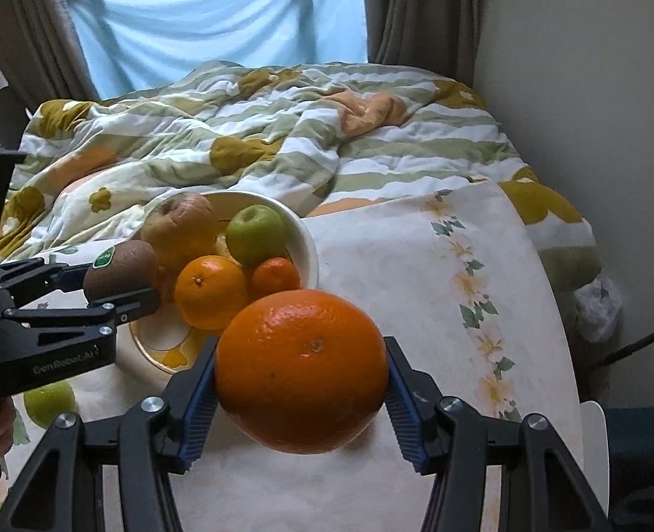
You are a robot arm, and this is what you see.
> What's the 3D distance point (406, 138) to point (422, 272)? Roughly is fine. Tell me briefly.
They're about 56 cm apart.
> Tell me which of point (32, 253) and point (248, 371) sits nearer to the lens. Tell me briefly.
Point (248, 371) is the nearer one.
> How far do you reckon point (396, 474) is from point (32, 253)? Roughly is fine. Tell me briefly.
approx 93 cm
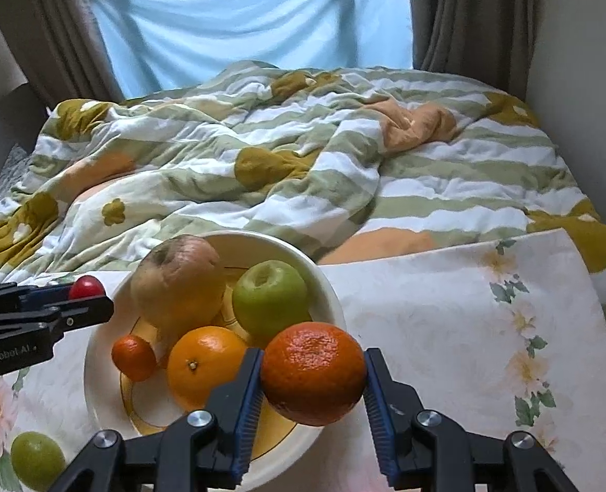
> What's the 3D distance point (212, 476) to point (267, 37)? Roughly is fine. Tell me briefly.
They're about 142 cm apart.
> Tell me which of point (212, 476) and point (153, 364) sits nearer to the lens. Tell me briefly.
Point (212, 476) is the nearer one.
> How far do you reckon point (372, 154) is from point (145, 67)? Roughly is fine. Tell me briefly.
approx 125 cm
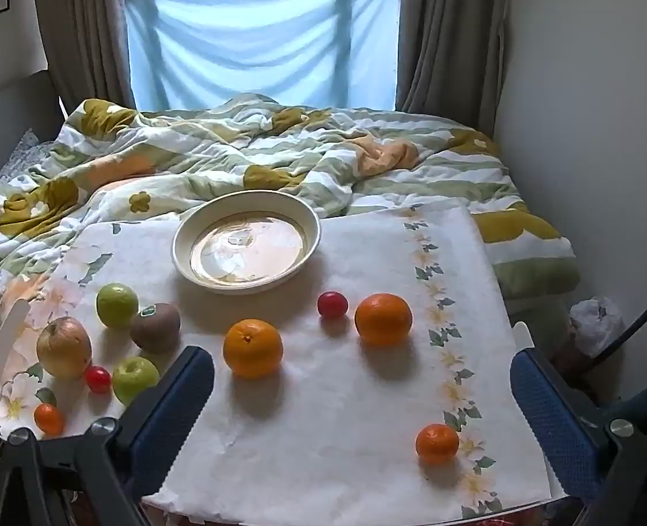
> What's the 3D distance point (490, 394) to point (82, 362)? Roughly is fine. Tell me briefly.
They're about 43 cm apart.
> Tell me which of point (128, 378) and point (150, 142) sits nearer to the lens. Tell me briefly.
Point (128, 378) is the nearer one.
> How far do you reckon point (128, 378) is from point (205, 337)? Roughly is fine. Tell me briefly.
approx 11 cm
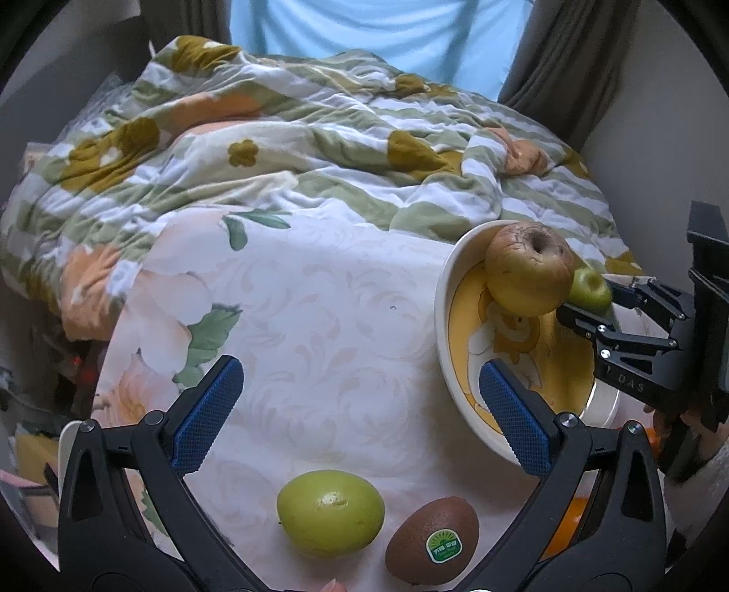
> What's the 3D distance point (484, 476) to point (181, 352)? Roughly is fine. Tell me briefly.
They're about 23 cm apart.
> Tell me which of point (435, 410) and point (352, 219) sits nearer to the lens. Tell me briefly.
Point (435, 410) is the nearer one.
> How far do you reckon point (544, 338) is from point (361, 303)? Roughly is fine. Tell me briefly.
approx 16 cm
